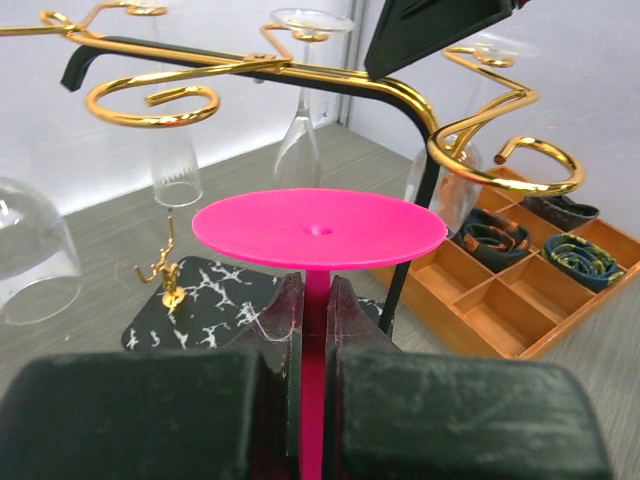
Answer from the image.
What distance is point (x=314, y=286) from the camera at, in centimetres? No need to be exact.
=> approx. 12 centimetres
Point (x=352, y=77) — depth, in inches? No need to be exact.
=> approx. 9 inches
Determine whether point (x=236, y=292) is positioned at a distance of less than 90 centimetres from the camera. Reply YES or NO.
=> YES
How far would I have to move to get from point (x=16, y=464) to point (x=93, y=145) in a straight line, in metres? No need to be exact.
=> approx. 0.62 metres
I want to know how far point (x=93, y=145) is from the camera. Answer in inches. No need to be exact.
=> approx. 22 inches
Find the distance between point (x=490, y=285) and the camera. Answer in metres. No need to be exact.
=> approx. 0.47 metres
